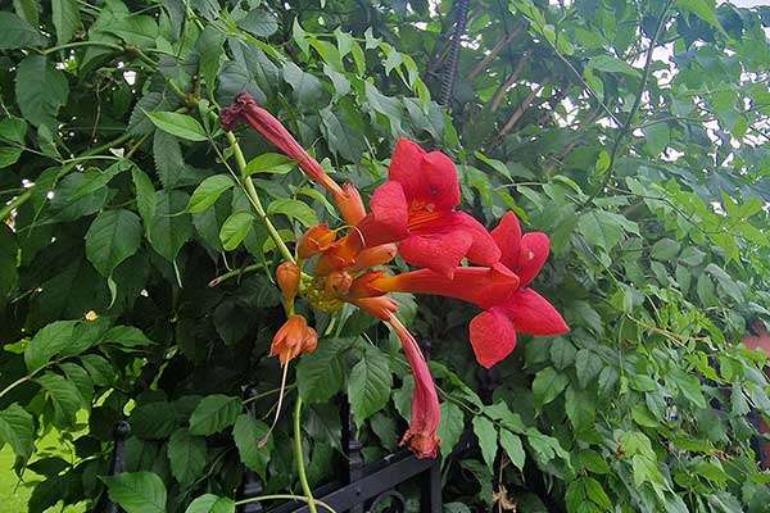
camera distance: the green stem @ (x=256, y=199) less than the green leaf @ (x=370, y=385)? Yep.
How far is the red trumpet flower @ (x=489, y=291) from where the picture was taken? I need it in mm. It's about 321 mm away.
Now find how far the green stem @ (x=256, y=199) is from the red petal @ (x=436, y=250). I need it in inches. ~3.7 in
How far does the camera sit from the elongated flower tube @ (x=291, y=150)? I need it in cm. Its depth is about 32.6 cm.
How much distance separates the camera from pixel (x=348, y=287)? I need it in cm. Around 32.2 cm.
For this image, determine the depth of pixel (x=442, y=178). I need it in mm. Its depth is about 304 mm.
